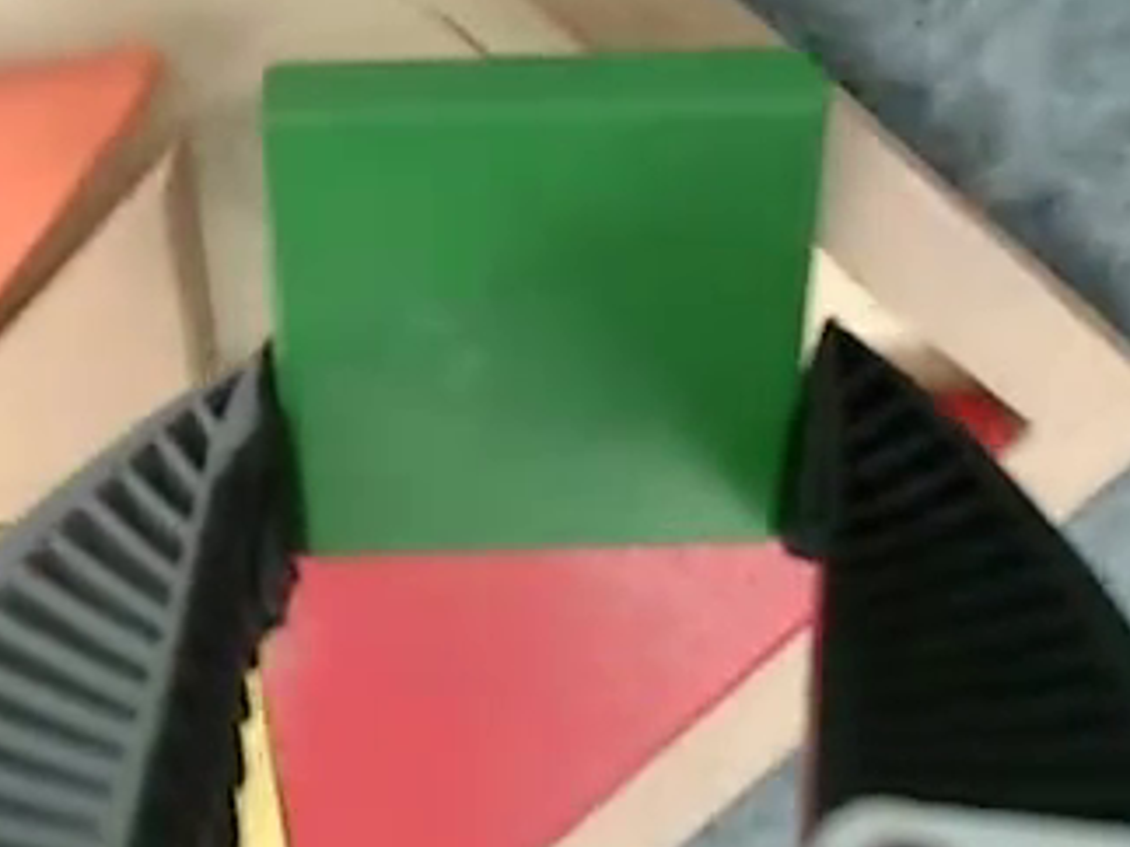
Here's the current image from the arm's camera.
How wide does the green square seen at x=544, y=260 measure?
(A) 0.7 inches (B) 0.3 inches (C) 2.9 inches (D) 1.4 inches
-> D
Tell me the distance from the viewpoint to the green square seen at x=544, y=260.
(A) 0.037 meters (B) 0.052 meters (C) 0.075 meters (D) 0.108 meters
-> D
